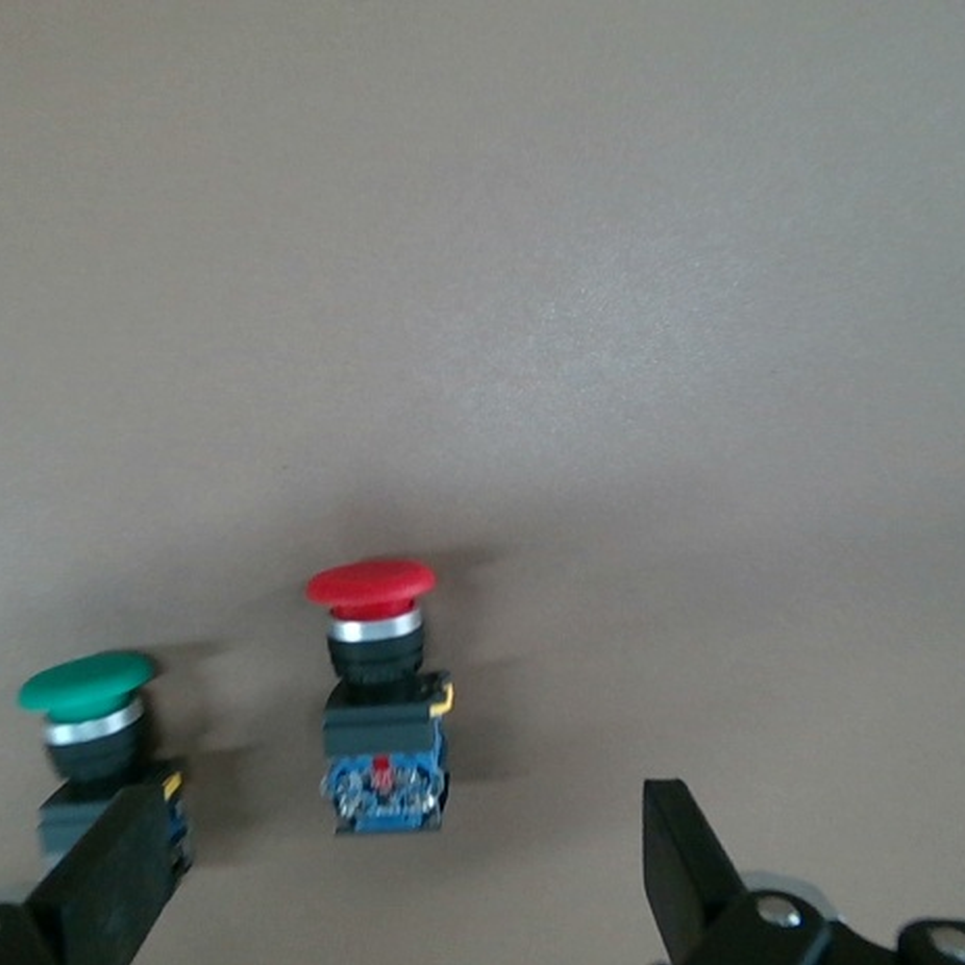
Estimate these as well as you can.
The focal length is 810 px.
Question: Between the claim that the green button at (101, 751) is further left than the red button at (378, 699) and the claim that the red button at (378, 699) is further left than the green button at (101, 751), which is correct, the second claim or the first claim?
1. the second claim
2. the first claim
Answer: 2. the first claim

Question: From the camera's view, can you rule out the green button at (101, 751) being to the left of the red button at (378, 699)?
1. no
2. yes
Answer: 1. no

